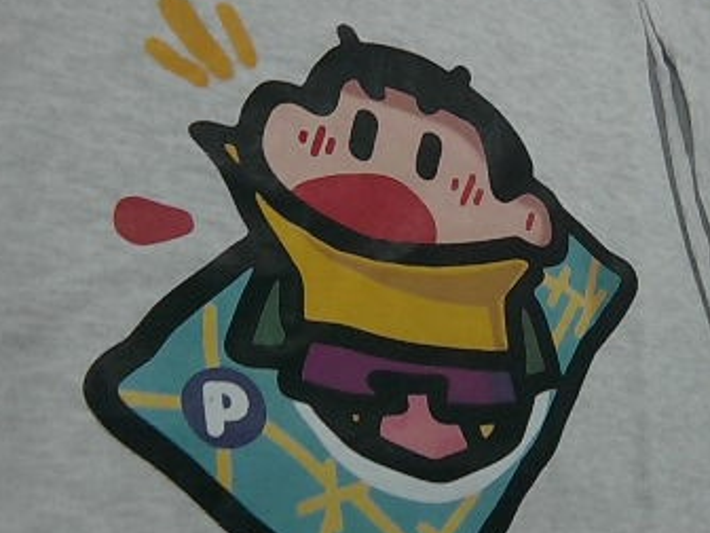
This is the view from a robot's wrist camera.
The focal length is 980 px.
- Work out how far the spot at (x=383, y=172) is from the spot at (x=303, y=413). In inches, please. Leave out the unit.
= 3.6
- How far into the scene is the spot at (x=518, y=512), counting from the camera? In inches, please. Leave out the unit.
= 13.3
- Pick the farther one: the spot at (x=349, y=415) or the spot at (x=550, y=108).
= spot at (x=550, y=108)
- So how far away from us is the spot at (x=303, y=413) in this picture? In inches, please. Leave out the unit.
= 12.0
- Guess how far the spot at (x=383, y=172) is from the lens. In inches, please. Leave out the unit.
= 13.6
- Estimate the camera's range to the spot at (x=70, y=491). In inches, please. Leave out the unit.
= 10.4
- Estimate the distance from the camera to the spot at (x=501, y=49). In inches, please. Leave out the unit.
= 15.5
